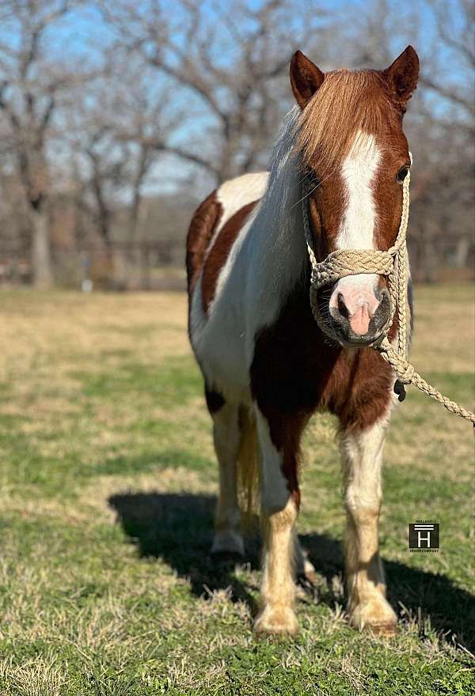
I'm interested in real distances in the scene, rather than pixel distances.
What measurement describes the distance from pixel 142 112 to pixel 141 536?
28.2 meters

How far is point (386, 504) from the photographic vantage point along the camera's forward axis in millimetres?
4520

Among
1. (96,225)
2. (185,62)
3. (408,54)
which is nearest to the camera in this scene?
(408,54)

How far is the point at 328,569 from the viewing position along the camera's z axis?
11.8 feet

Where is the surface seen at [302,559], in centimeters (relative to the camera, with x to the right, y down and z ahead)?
(31, 103, 351)

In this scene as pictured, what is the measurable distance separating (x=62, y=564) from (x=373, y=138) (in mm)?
2539

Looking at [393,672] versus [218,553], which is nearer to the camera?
[393,672]

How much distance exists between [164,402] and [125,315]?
10212 mm

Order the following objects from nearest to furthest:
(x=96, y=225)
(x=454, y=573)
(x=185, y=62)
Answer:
(x=454, y=573), (x=185, y=62), (x=96, y=225)

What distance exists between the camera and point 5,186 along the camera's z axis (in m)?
33.1

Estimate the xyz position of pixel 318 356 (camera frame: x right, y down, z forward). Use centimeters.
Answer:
(30, 3, 268)

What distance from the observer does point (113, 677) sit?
2482mm

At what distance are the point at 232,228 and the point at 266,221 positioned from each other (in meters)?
0.95

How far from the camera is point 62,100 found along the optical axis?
26797 mm

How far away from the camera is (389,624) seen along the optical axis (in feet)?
9.37

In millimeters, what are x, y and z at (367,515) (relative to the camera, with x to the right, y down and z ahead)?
(539, 693, 2984)

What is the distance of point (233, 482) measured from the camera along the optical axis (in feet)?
12.8

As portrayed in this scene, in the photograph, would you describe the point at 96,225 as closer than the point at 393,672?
No

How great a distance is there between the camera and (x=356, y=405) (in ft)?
9.23

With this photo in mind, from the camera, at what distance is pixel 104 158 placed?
128 ft

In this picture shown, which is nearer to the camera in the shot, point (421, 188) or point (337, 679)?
point (337, 679)

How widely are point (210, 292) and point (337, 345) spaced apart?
4.07 ft

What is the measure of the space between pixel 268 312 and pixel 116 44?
25916 mm
